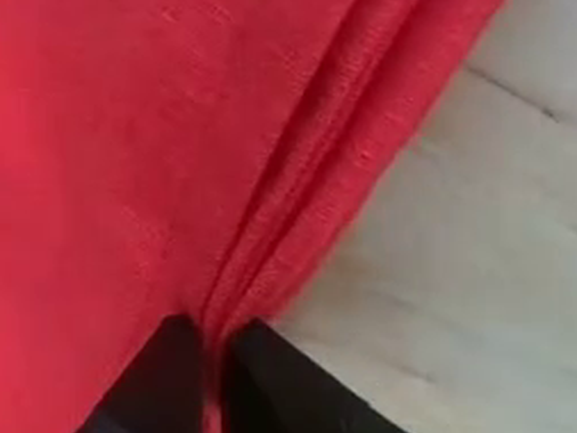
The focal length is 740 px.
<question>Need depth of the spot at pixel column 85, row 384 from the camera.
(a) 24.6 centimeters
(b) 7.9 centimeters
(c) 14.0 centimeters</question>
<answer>c</answer>
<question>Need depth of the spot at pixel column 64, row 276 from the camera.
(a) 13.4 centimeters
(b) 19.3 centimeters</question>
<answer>a</answer>
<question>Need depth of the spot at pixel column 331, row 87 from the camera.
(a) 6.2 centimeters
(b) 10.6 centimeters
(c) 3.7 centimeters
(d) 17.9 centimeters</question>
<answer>b</answer>
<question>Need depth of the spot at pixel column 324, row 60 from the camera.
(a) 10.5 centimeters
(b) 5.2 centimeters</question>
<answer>a</answer>
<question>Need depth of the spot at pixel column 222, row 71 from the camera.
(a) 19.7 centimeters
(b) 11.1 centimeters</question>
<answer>b</answer>
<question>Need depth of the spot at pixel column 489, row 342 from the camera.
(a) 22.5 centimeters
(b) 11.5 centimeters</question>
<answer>b</answer>
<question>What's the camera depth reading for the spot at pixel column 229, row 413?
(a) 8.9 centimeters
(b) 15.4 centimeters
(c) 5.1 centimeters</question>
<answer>a</answer>
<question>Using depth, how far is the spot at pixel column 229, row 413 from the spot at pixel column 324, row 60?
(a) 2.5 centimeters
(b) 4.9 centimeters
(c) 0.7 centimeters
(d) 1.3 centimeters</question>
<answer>b</answer>
